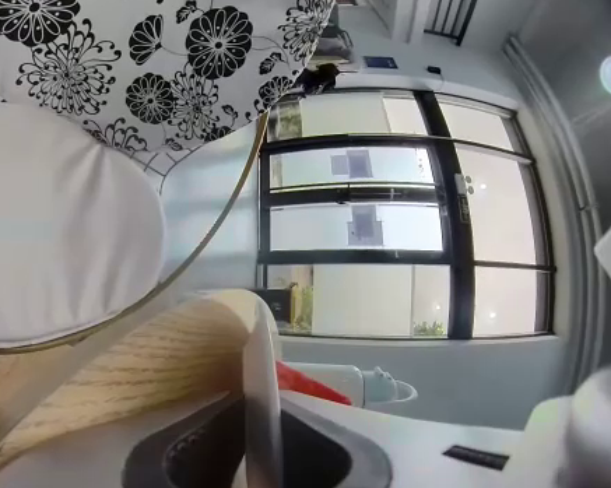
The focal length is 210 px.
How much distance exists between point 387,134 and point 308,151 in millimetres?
1100

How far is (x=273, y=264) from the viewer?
259.3cm

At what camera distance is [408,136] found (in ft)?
9.25

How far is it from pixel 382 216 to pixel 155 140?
267.2cm

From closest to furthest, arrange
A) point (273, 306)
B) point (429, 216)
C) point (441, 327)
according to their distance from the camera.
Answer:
1. point (273, 306)
2. point (441, 327)
3. point (429, 216)

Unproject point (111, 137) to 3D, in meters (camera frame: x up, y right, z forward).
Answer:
(0.186, -0.283, 0.235)

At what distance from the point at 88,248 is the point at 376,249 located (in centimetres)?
263.4

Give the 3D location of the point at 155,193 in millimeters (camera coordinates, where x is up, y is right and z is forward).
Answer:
(107, -270, 335)

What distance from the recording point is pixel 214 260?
6.118ft

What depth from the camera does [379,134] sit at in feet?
9.35

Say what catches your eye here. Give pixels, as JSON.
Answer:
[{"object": "white plate", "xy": [259, 379]}]

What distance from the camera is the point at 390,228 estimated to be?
8.656ft

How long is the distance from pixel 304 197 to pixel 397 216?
117.1 centimetres

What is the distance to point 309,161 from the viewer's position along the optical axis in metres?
2.88

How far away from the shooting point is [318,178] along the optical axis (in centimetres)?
281.6

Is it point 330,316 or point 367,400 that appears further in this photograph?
point 330,316

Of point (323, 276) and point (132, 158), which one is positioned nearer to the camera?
point (132, 158)

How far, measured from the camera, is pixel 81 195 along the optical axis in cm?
19.5
